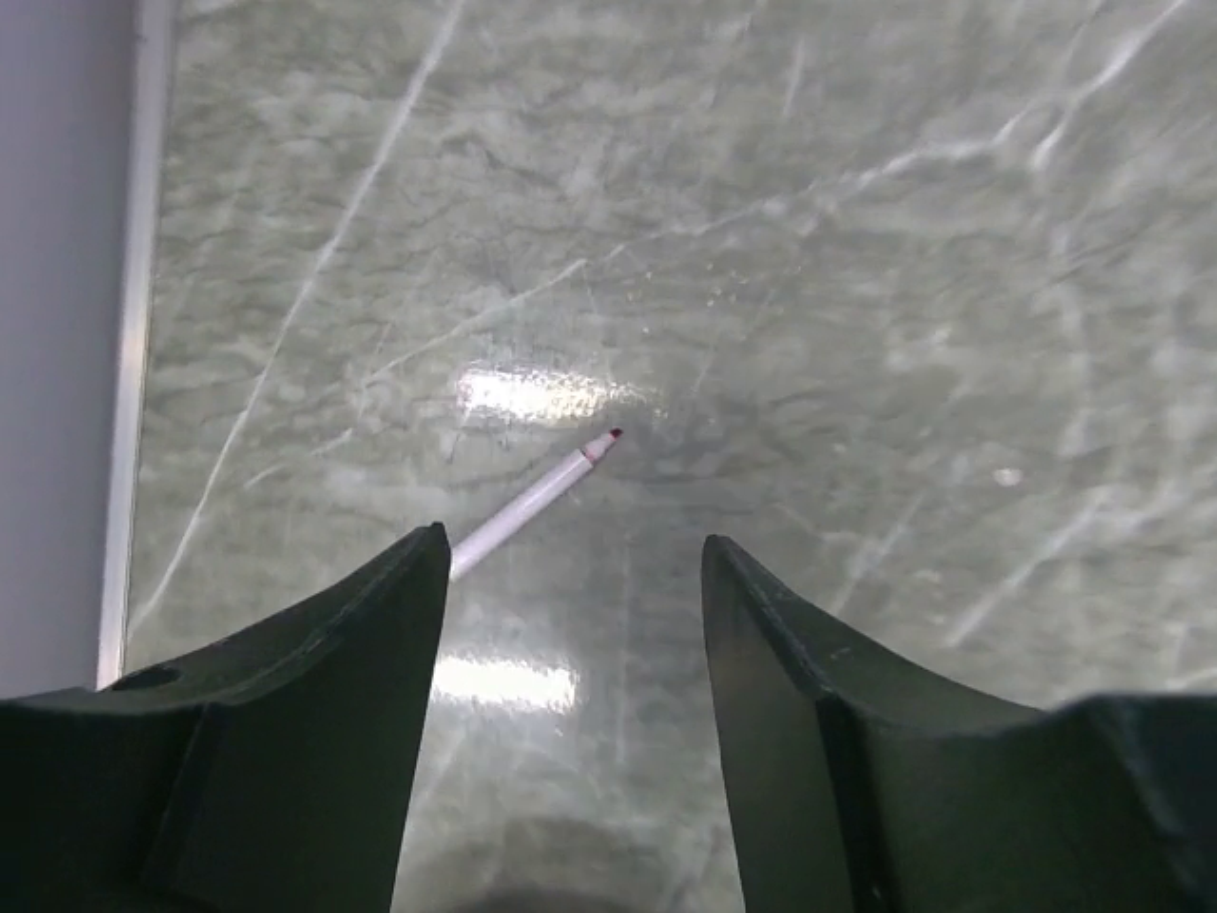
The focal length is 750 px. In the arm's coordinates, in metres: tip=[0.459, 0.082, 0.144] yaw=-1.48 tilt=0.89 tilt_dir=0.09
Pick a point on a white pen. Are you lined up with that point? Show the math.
White pen: at (546, 489)
Going straight down, the gripper lands at: (591, 512)
Offset right in the image ≈ -0.016 m
Offset up in the image ≈ 0.009 m
Image right, in the arm's axes = (cos(yaw), sin(yaw)) = (cos(-1.48), sin(-1.48)) = (0.091, -0.996)
Image up, in the arm's axes = (-sin(yaw), cos(yaw)) = (0.996, 0.091)
Move = offset right · image right + offset up · image up = -0.016 · (0.091, -0.996) + 0.009 · (0.996, 0.091) = (0.008, 0.017) m
Goal = tip + move = (0.459, 0.082) + (0.008, 0.017) = (0.467, 0.099) m
Distance to move = √(0.008² + 0.017²) = 0.019 m
Lined up (within 0.02 m)? 0.019 < 0.02, so yes
